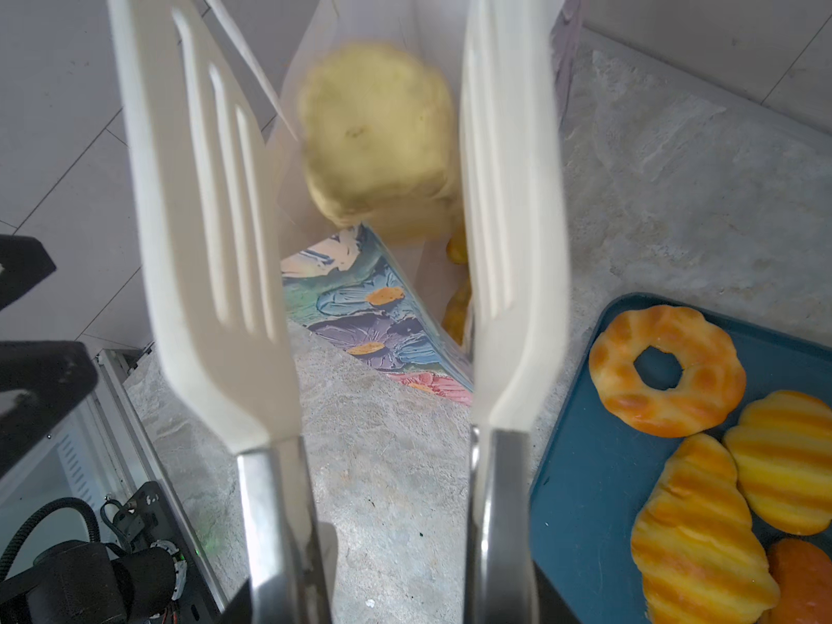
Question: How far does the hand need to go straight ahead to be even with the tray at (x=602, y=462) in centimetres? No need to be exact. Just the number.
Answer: 16

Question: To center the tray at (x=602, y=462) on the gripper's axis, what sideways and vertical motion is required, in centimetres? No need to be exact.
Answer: right by 19 / down by 14

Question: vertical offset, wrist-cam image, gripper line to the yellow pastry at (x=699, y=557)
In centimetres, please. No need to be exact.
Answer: down by 15

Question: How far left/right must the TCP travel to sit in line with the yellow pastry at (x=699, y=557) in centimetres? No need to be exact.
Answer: right by 22

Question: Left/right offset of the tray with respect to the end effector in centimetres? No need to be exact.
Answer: right by 19

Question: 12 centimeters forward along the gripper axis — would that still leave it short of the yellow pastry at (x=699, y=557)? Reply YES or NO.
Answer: NO

